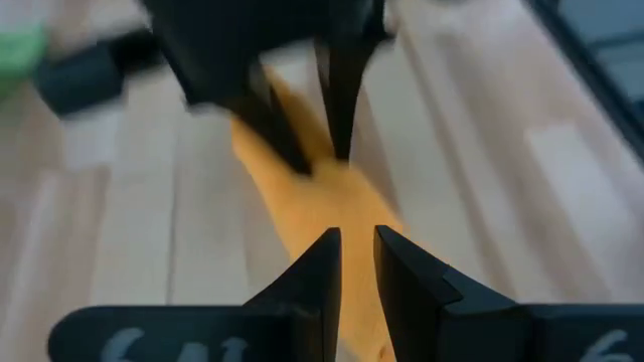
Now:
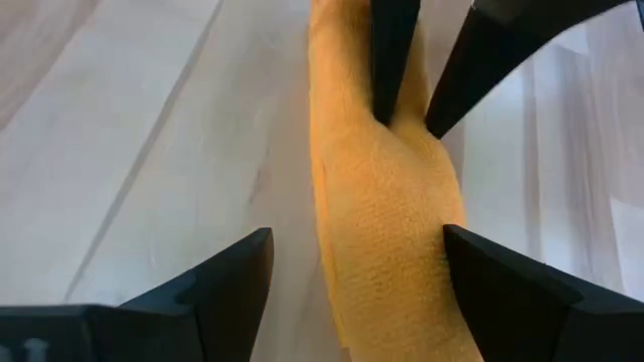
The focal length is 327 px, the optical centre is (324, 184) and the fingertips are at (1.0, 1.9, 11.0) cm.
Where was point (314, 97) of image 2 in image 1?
[260, 184]
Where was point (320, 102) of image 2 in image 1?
[261, 188]
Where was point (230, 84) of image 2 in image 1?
[204, 207]
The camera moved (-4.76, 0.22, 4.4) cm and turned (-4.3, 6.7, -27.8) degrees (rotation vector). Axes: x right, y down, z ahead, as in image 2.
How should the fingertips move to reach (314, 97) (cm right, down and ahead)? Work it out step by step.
Same point in image 1: (260, 184)
Lens distortion: small
Corrected for the turn = (260, 184) rotated by (4.3, -6.7, 27.8) degrees = (234, 120)
Disparity in x = 234 - 314 = -80 px
Pixels from centre = 234 - 324 = -90 px
Depth = (focal length * move right - pixels from centre * move ahead) / disparity = (327 * (-4.76) - (-90) * 4.4) / (-80) = (-1556.52 - (-396)) / (-80) = -1160.52 / (-80) = 14.5 cm
Right of the camera = (x - centre x) * depth / focal length = (314 - 324) * 14.5 / 327 = -0.4 cm
Down from the camera = (y - centre y) * depth / focal length = (97 - 184) * 14.5 / 327 = -3.9 cm
Offset = (right, down, depth) - fingertips = (-0.4, -3.9, 14.5) - (1.0, 1.9, 11.0) = (-1.4, -5.8, 3.5) cm
Between the fingers? no
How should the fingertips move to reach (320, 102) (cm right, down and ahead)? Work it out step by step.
Same point in image 1: (261, 188)
Lens distortion: small
Corrected for the turn = (261, 188) rotated by (4.3, -6.7, 27.8) degrees = (233, 124)
Disparity in x = 233 - 320 = -87 px
Pixels from centre = 233 - 324 = -91 px
Depth = (focal length * move right - pixels from centre * move ahead) / disparity = (327 * (-4.76) - (-91) * 4.4) / (-87) = (-1556.52 - (-400.4)) / (-87) = -1156.12 / (-87) = 13.3 cm
Right of the camera = (x - centre x) * depth / focal length = (320 - 324) * 13.3 / 327 = -0.2 cm
Down from the camera = (y - centre y) * depth / focal length = (102 - 184) * 13.3 / 327 = -3.3 cm
Offset = (right, down, depth) - fingertips = (-0.2, -3.3, 13.3) - (1.0, 1.9, 11.0) = (-1.2, -5.2, 2.3) cm
Between the fingers? no
